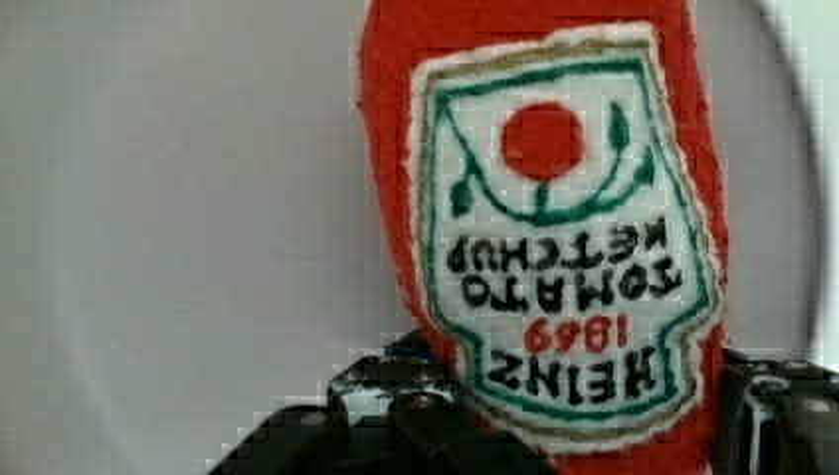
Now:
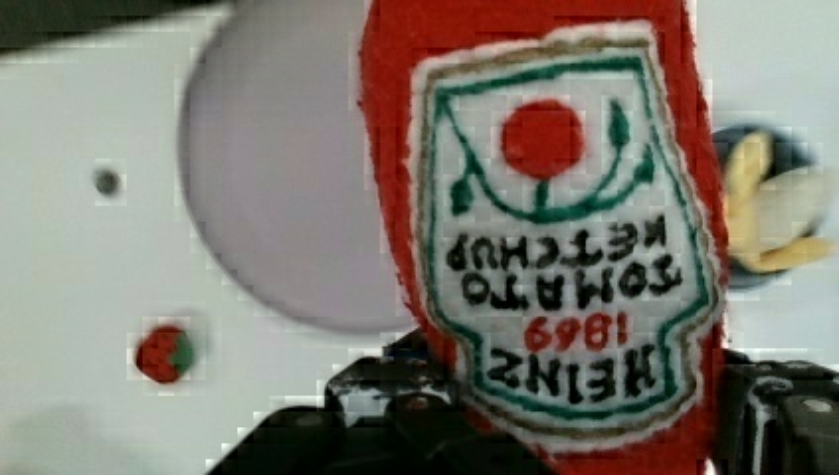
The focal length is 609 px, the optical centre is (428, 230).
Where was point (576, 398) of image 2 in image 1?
moved
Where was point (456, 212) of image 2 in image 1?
moved
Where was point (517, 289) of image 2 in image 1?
moved
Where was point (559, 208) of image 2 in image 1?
moved
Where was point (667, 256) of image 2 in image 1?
moved
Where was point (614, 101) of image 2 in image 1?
moved
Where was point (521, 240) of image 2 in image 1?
moved
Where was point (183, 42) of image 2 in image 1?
out of view
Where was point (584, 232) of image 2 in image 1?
moved
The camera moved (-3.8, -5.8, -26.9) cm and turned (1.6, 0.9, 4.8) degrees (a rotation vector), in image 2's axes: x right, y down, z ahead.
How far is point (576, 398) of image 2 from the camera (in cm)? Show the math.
In image 1: it moved, so can't triangulate
Depth: about 12.6 cm
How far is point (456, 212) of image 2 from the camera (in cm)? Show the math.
In image 1: it moved, so can't triangulate
Depth: about 12.5 cm
